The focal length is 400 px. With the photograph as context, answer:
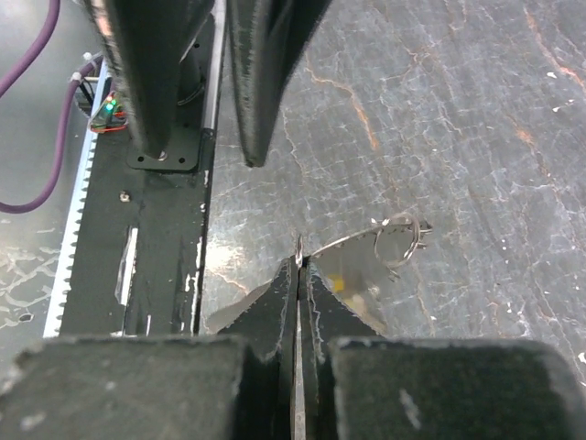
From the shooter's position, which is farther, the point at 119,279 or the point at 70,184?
the point at 70,184

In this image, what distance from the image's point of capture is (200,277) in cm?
36.5

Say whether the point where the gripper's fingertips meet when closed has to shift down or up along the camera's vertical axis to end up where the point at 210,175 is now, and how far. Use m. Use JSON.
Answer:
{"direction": "up", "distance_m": 0.062}

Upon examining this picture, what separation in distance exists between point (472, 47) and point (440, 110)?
4.00 inches

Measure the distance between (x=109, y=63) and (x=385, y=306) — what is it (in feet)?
1.011

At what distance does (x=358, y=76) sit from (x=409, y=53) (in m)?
0.071

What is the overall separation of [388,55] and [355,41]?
41mm

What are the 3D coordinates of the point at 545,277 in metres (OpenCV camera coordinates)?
(0.245, 0.055, 0.374)

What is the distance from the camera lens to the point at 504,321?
360mm

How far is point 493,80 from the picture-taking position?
0.446 m

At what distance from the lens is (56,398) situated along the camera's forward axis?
3.1cm

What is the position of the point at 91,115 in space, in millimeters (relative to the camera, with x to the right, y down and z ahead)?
(-210, -109, 416)

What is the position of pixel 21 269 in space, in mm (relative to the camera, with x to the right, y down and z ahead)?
(-243, 44, 359)

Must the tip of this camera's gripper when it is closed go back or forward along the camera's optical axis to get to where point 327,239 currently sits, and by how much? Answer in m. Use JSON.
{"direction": "forward", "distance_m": 0.230}

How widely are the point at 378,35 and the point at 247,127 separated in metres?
0.406

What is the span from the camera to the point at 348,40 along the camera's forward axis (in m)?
0.456

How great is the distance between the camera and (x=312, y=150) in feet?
1.343

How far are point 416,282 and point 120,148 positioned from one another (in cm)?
31.7

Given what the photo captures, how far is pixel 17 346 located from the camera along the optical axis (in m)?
0.338

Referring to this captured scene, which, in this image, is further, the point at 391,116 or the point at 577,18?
the point at 577,18

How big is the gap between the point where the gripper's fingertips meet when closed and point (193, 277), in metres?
0.236

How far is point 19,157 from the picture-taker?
39.5 cm

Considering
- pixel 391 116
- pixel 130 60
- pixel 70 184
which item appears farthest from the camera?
pixel 391 116

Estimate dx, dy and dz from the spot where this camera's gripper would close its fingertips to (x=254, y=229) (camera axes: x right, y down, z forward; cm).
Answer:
(-3.9, -0.8, 23.1)

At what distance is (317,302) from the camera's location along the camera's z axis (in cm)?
9.8

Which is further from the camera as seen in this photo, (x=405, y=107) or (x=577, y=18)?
(x=577, y=18)

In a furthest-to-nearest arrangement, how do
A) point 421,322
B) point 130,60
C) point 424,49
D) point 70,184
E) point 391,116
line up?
point 424,49
point 391,116
point 70,184
point 421,322
point 130,60
